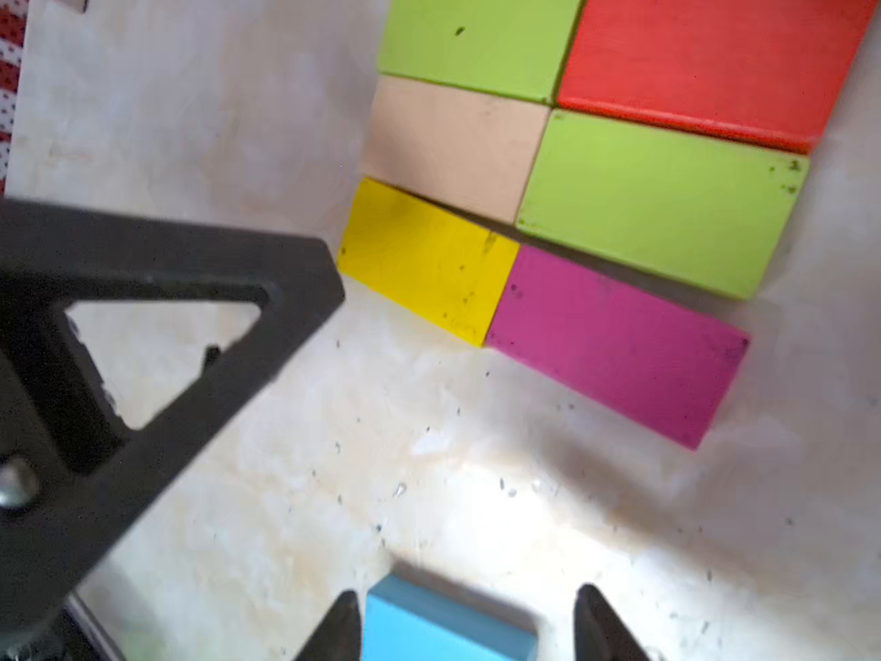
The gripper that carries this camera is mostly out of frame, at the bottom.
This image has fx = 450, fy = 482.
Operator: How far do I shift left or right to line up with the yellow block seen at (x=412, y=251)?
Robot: 1.5 cm to the left.
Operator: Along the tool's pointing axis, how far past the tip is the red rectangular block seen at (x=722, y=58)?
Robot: 5.6 cm.
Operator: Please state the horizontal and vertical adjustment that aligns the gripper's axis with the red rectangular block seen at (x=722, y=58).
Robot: 5.7 cm to the right / 10.0 cm up.
